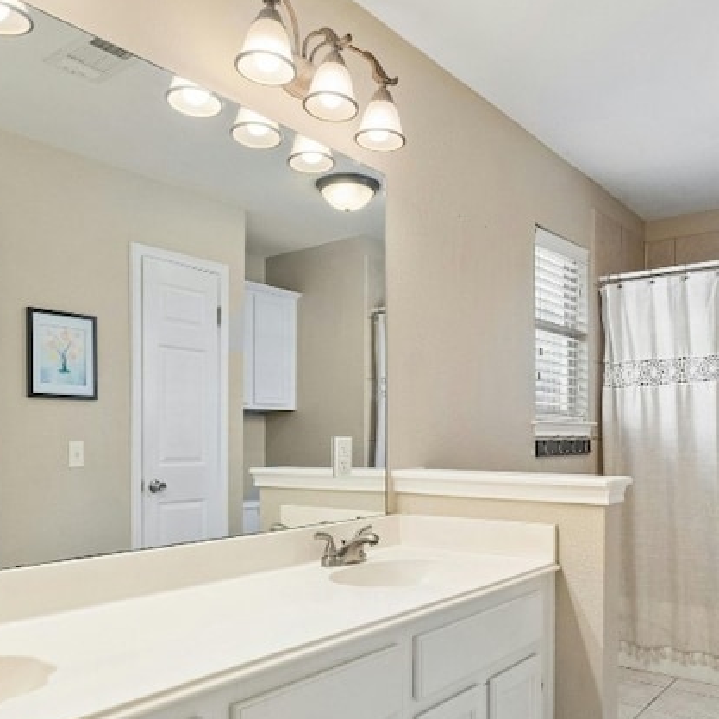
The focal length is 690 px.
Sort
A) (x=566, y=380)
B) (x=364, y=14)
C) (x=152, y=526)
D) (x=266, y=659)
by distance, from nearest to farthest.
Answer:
(x=266, y=659)
(x=152, y=526)
(x=364, y=14)
(x=566, y=380)

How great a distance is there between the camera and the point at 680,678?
305cm

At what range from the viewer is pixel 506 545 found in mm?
1936

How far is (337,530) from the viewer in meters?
2.03

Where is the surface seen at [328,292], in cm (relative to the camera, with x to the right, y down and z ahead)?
(-9, -20, 213)

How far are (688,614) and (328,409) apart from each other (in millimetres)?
2191

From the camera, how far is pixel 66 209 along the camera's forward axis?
1.55 meters

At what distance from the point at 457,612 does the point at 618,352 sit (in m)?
2.38

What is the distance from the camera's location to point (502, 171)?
9.65ft

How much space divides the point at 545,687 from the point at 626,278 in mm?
2303

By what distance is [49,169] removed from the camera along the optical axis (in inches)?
60.4

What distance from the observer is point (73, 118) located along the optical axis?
5.22ft

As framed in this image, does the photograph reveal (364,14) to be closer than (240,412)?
No

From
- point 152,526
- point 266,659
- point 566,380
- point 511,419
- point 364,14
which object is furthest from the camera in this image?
point 566,380

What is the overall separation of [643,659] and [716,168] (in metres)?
2.46

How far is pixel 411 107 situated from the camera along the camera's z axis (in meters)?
2.48

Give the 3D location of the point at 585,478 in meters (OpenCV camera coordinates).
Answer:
(0.62, 0.33, 1.83)

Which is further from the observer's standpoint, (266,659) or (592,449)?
(592,449)

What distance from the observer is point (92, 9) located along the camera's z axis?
63.7 inches

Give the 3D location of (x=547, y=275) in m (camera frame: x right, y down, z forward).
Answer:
(0.89, -0.39, 3.28)

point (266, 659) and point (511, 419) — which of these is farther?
point (511, 419)

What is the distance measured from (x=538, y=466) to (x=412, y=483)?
3.45 feet

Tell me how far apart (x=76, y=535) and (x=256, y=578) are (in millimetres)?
460
